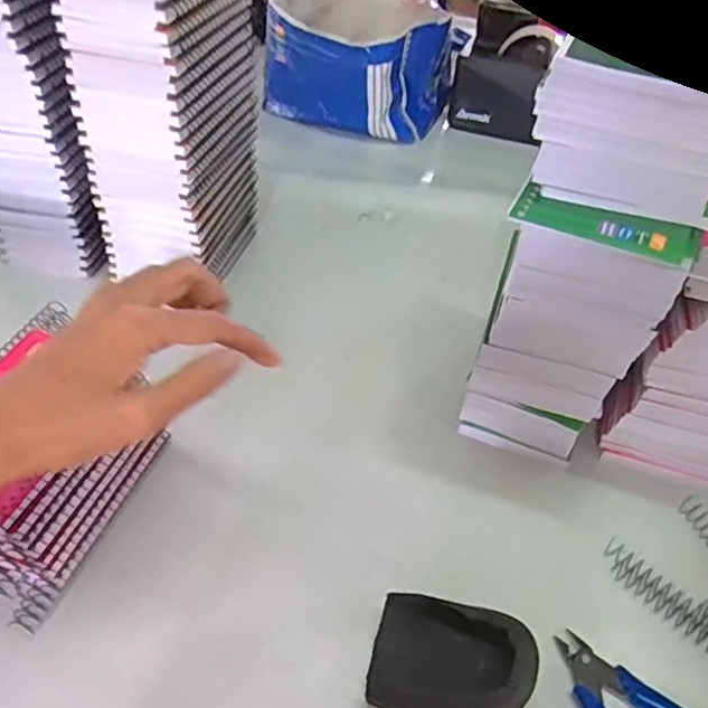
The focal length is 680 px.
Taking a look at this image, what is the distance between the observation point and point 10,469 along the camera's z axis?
28.7 centimetres

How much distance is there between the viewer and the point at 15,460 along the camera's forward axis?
11.34 inches

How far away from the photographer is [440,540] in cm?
43.1

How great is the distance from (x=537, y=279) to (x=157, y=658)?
11.68 inches

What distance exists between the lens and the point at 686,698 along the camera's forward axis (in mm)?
371

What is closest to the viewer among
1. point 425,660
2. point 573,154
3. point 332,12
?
point 573,154

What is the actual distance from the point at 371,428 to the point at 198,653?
193 mm

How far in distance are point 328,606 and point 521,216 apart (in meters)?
0.245

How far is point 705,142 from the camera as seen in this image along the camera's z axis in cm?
29.6

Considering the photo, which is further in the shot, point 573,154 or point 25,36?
point 25,36

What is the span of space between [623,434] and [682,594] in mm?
106

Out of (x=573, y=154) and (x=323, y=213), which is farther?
(x=323, y=213)

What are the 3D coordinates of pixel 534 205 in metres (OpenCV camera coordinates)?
(0.089, -0.073, 0.335)

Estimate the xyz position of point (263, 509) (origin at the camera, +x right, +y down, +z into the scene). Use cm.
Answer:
(-5.9, 10.2, 44.1)

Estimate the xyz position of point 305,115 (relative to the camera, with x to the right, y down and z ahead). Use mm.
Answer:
(-58, -286, 813)

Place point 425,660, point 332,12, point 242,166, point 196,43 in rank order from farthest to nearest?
1. point 332,12
2. point 242,166
3. point 196,43
4. point 425,660

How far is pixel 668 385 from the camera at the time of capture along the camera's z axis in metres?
0.415

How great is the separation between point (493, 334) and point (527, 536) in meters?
0.134

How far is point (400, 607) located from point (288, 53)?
622mm

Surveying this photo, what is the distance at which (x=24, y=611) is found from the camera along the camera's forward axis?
14.67 inches

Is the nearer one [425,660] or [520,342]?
[425,660]

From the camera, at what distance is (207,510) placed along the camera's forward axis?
17.30 inches

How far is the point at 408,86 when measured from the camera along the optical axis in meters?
0.762
